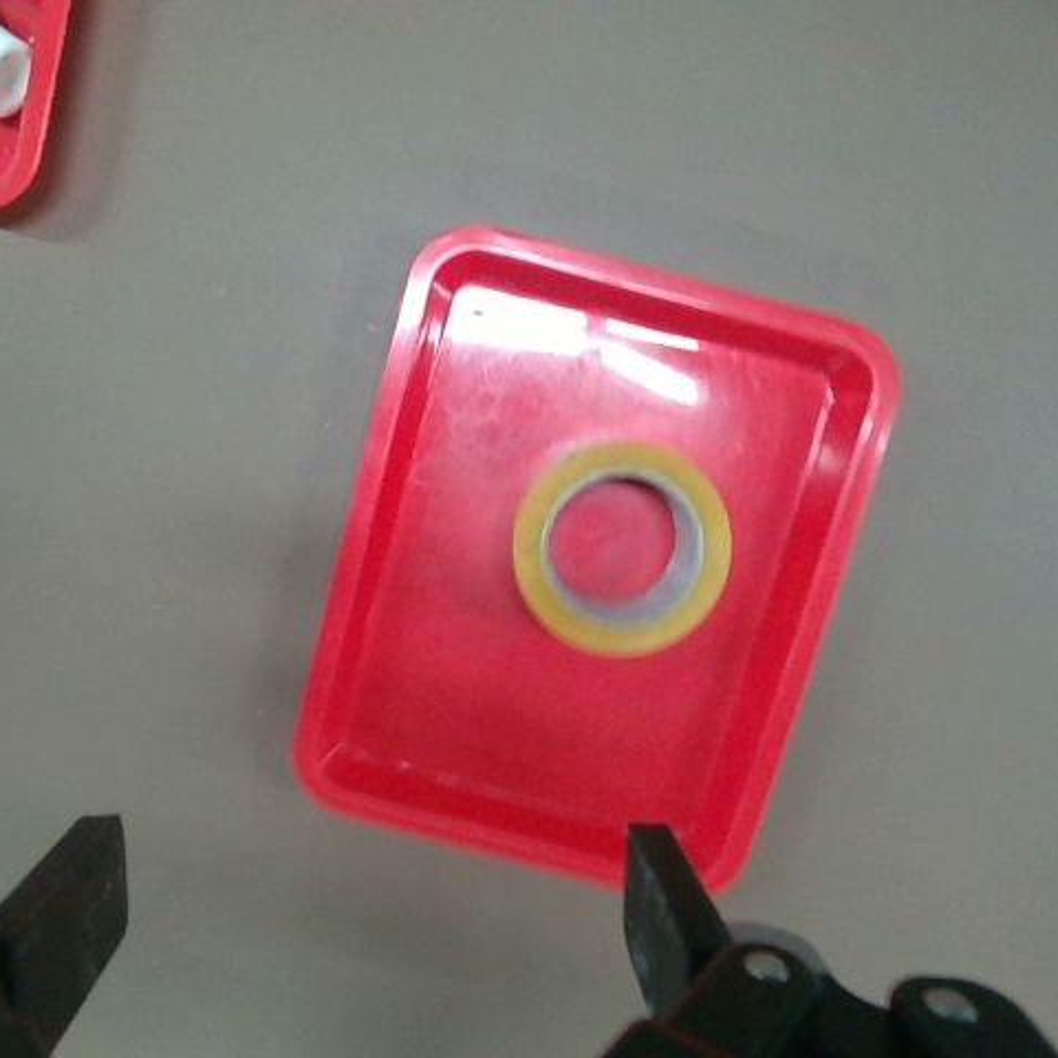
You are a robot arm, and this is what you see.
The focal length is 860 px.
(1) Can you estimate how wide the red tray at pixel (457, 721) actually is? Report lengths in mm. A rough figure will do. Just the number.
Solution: 263
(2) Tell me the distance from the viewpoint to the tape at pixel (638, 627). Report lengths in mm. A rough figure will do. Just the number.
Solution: 449
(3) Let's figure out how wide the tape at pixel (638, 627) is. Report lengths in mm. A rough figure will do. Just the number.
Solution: 114
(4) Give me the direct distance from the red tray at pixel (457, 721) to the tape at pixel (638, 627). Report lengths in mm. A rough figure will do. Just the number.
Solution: 127
